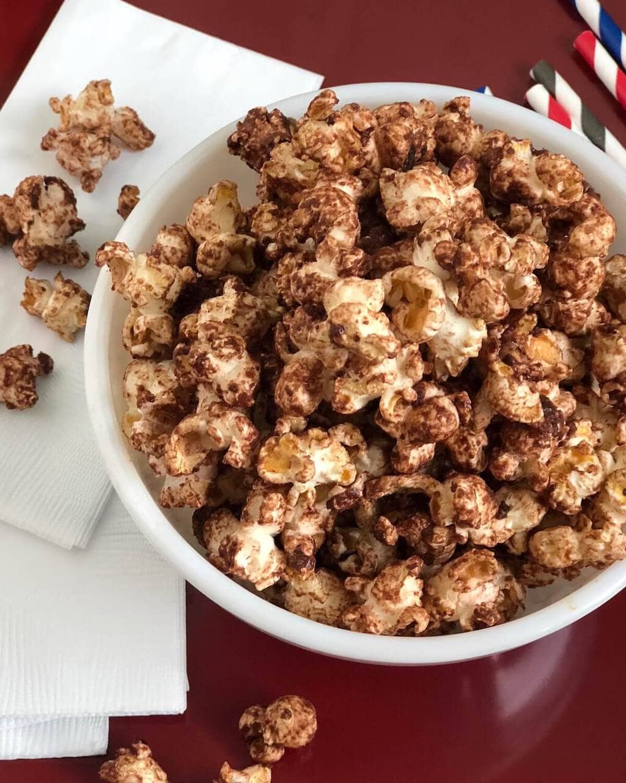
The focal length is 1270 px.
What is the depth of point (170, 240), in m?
0.311
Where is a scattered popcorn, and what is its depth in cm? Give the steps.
Pixel: (93, 132)
Edge pixels: (56, 158), (128, 106)
Apparent size = √((128 − 56)² + (158 − 106)²) = 89 px
Physical size ≈ 2.6 cm
Depth = focal length × physical size / apparent size = 1270 × 2.6 / 89 = 37.1 cm
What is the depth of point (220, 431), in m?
0.283
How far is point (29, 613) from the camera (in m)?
0.338
